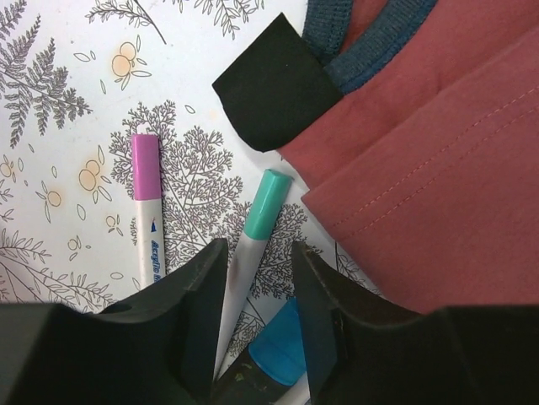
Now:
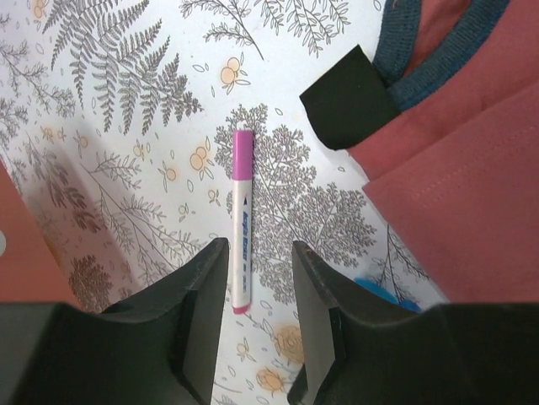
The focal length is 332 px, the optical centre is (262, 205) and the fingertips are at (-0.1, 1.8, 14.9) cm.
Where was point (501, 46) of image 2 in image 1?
[455, 12]
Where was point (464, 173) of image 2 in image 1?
[427, 170]
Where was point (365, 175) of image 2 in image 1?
[304, 182]
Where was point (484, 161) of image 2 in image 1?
[449, 154]
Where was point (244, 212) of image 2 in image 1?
[153, 242]
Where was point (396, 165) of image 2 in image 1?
[342, 166]
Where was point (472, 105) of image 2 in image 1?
[426, 84]
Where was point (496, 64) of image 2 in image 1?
[451, 32]
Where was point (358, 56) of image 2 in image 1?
[283, 27]
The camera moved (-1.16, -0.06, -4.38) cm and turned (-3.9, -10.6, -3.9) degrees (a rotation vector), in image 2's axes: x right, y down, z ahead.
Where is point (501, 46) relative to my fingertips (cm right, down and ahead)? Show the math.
Match in image 1: (455, 12)
Lens distortion: small
Without the rotation = (455, 12) rotated by (3.9, 10.6, 3.9) degrees = (578, -33)
Disparity in y = -33 - 46 = -79 px
Pixels from centre = -33 - 205 = -238 px
Depth = (focal length * move down - pixels from centre * move ahead) / disparity = (332 * (-0.06) - (-238) * (-4.38)) / (-79) = (-19.92 - 1042.44) / (-79) = -1062.36 / (-79) = 13.4 cm
Right of the camera: about 9.8 cm
Down from the camera: about -6.5 cm
Offset = (right, down, depth) - fingertips = (9.8, -6.5, 13.4) - (-0.1, 1.8, 14.9) = (9.9, -8.3, -1.5) cm
Would closing now pinch that exact spot? no
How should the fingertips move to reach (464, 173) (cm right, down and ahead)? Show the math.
Match in image 1: (427, 170)
Lens distortion: small
Without the rotation = (427, 170) rotated by (3.9, 10.6, 3.9) degrees = (518, 156)
Disparity in x = 518 - 464 = 54 px
Pixels from centre = 518 - 262 = 256 px
Depth = (focal length * move right - pixels from centre * move ahead) / disparity = (332 * (-1.16) - 256 * (-4.38)) / 54 = (-385.12 - (-1121.28)) / 54 = 736.16 / 54 = 13.6 cm
Right of the camera = (x - centre x) * depth / focal length = (464 - 262) * 13.6 / 332 = 8.3 cm
Down from the camera = (y - centre y) * depth / focal length = (173 - 205) * 13.6 / 332 = -1.3 cm
Offset = (right, down, depth) - fingertips = (8.3, -1.3, 13.6) - (-0.1, 1.8, 14.9) = (8.4, -3.1, -1.3) cm
Would closing now pinch that exact spot? no
